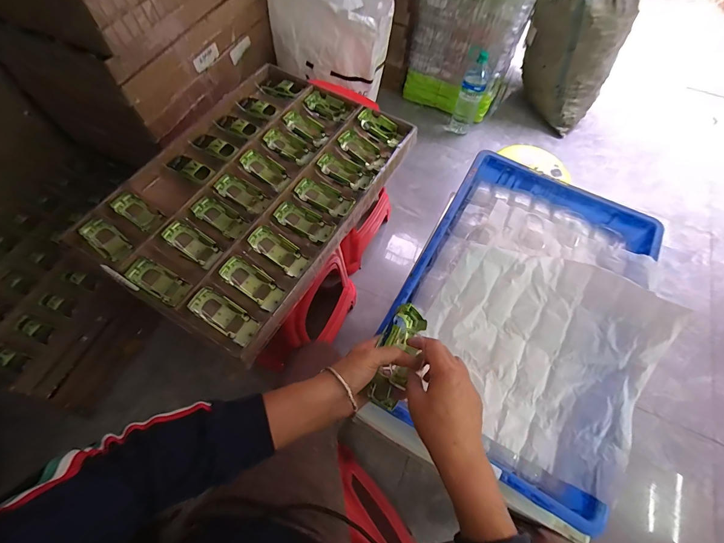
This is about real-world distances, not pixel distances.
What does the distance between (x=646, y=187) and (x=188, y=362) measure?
1887mm

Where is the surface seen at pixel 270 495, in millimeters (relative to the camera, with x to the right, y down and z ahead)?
(-128, 314, 477)

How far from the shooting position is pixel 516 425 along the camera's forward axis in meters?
0.495

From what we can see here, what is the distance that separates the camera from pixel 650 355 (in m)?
0.485

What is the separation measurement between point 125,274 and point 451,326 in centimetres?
60.1

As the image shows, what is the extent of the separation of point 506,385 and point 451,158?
3.788 ft

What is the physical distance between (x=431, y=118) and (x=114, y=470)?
1650 millimetres

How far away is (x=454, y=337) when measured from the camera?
547mm

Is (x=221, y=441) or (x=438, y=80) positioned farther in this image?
(x=438, y=80)

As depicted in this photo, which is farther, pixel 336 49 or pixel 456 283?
pixel 336 49

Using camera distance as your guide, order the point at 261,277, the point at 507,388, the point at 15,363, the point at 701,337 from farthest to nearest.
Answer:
1. the point at 701,337
2. the point at 15,363
3. the point at 261,277
4. the point at 507,388

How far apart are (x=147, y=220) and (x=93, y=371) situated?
1.735ft

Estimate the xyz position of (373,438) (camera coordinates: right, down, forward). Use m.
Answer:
(0.036, 0.503, 1.028)

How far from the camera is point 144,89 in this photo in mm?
797

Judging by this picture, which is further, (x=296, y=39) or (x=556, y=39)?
(x=556, y=39)

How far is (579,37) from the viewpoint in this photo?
130.4 cm

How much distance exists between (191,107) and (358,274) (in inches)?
28.06

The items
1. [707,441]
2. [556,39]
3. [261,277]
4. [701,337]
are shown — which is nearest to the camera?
[261,277]

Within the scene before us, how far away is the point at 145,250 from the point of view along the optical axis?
661 mm

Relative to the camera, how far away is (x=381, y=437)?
1031mm

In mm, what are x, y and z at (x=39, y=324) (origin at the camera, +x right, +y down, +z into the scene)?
(-828, 136, 868)

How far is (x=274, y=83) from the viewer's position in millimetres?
886

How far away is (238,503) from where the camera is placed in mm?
434
